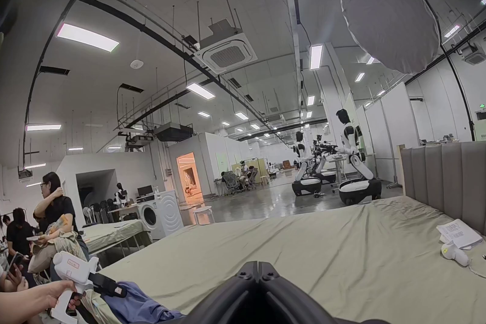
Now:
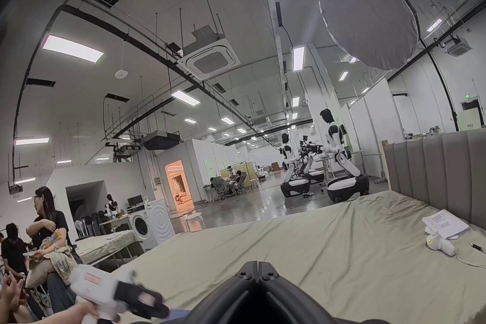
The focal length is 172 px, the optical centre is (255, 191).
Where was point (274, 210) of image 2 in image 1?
[283, 208]
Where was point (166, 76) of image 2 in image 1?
[182, 68]
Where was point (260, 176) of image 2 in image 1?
[271, 173]
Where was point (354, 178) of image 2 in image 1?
[367, 181]
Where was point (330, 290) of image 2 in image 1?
[346, 293]
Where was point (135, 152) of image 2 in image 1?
[148, 143]
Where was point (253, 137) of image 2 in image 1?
[266, 133]
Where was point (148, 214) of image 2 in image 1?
[158, 204]
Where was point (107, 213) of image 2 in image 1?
[116, 202]
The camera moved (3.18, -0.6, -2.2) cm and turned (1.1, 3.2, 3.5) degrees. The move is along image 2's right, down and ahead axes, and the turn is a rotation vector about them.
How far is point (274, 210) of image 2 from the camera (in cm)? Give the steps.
In image 1: (283, 208)
Lens distortion: small
With the camera's turn undone = (283, 208) rotated by (-1.1, -3.2, -3.5) degrees = (274, 210)
Parallax in x = 274 - 274 = 0 px, too small to triangulate
Estimated depth ≈ 358.7 cm
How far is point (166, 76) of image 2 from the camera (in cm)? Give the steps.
In image 1: (182, 68)
Lens distortion: too large to triangulate
Estimated depth ≈ 495.8 cm
